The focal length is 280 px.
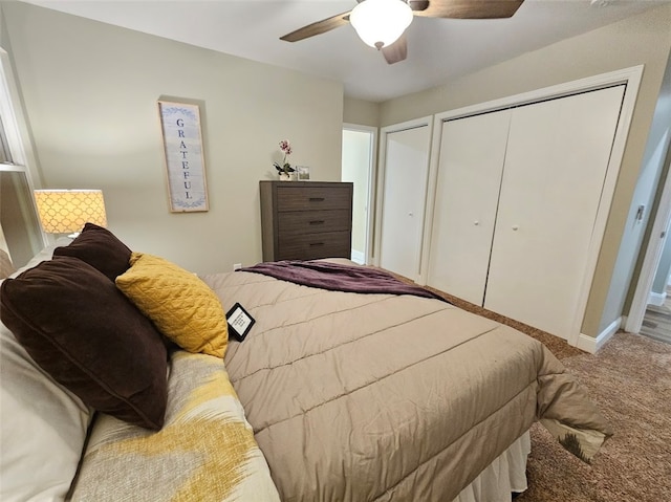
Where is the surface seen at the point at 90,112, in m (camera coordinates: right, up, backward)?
(-1.89, 1.07, -2.15)

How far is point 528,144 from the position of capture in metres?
2.47

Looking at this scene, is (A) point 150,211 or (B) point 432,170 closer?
(A) point 150,211

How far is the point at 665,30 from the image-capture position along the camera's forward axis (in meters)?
1.75

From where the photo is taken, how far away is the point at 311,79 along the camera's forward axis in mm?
3027

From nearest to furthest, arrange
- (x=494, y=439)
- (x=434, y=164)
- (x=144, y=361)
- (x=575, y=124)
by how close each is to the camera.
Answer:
(x=144, y=361)
(x=494, y=439)
(x=575, y=124)
(x=434, y=164)

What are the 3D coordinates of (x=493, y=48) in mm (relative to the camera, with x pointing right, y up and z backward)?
(1316, 1687, -2320)

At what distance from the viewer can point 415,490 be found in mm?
759

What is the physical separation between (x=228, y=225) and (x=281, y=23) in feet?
5.85

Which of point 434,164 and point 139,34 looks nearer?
point 139,34

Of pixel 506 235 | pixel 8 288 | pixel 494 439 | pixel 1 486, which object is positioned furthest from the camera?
pixel 506 235

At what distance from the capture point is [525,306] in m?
2.63

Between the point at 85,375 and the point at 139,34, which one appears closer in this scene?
the point at 85,375

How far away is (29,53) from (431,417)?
10.6 ft

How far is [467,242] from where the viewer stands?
307cm

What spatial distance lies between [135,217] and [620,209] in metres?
3.81

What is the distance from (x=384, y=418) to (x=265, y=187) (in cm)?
250

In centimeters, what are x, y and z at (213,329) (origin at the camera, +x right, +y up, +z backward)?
(-44, -28, -101)

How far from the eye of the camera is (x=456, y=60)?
99.3 inches

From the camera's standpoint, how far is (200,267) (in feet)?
9.14

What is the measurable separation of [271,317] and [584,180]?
8.40 ft

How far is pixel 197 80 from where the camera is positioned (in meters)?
2.49

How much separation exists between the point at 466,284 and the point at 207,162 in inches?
118
